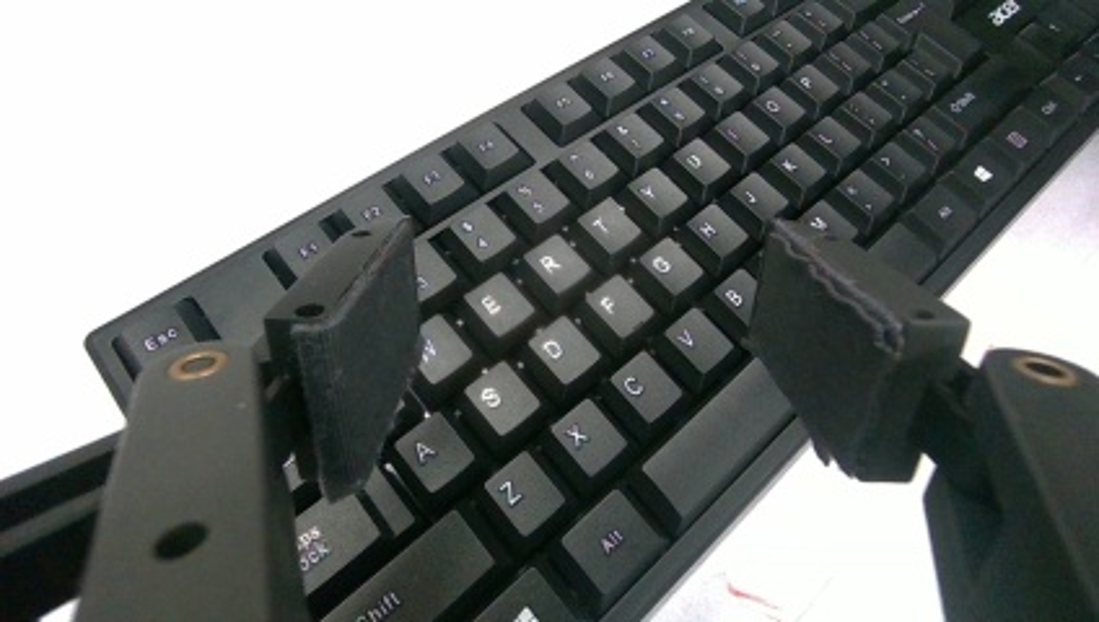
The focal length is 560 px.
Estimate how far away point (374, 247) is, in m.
0.095
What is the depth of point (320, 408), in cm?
7.6
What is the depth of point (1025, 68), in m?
0.203
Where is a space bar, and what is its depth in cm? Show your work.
Location: (701, 460)
Edge pixels: (690, 422), (740, 471)
Size in pixels = √((740 − 690)² + (471 − 422)²) = 70 px
True size ≈ 1.6 cm
Depth = focal length × true size / size in pixels = 560 × 1.6 / 70 = 12.8 cm
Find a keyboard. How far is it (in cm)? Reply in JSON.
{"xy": [874, 120], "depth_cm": 18.0}
